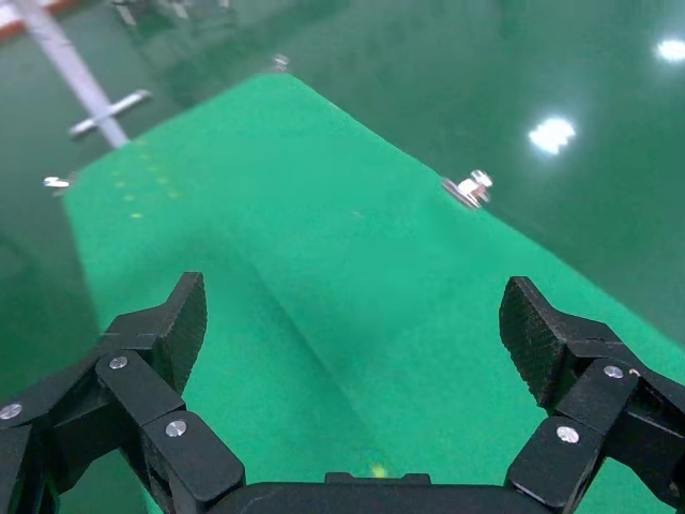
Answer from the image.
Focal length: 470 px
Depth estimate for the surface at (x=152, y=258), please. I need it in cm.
84.3cm
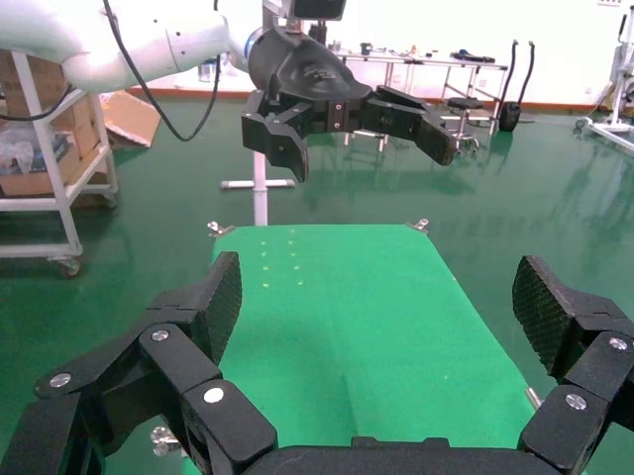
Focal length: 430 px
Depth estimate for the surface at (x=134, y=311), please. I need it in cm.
197.6cm
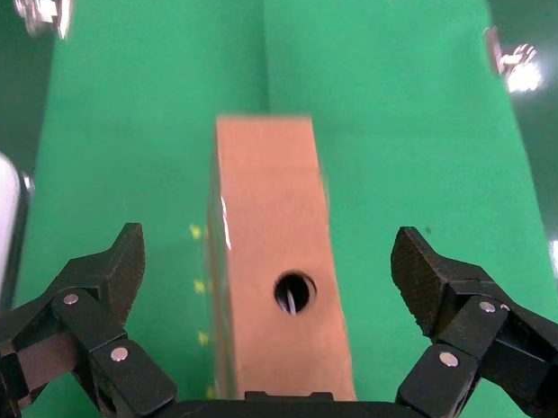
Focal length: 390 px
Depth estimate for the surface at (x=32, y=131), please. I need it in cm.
44.2cm
